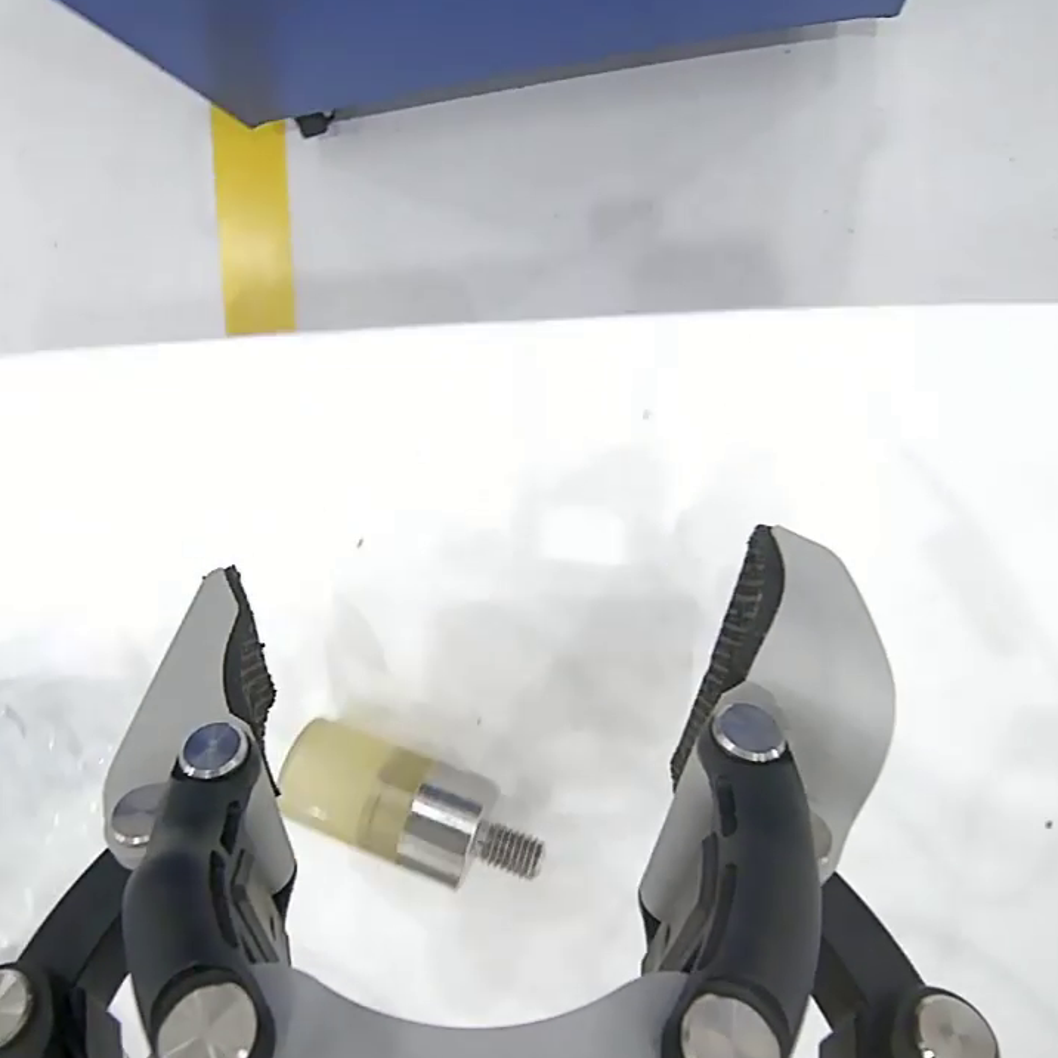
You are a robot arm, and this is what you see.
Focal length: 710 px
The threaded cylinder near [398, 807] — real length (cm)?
6.2 centimeters.
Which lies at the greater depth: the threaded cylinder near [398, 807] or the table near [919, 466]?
The threaded cylinder.
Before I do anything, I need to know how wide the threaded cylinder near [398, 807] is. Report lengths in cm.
2.3 centimeters.
